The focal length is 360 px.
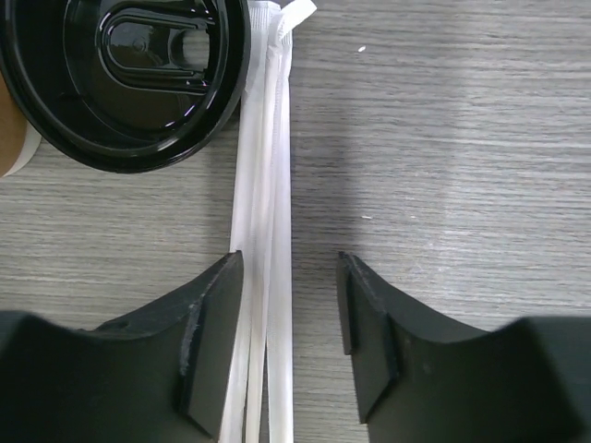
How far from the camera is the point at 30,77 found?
125 mm

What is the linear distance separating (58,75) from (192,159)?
5.6 centimetres

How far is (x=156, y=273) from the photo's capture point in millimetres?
163

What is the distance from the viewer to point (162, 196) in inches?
6.04

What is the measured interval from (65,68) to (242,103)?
68 millimetres

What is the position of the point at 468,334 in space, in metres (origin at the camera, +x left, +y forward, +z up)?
(-0.034, 0.070, -0.022)

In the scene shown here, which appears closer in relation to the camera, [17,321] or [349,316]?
[17,321]

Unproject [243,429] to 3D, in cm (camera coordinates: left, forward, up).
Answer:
(2.6, 17.6, -10.2)

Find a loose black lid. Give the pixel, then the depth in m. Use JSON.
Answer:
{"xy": [130, 74], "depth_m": 0.138}

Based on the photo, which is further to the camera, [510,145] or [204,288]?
[510,145]

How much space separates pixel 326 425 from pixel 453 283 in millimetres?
94

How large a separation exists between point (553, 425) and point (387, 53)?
0.130m

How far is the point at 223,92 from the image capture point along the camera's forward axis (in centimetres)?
12.5

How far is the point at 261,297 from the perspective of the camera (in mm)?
155

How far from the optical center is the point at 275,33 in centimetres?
13.2

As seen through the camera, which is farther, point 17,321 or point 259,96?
point 259,96

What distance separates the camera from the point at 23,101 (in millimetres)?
126

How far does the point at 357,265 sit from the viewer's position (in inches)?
5.09
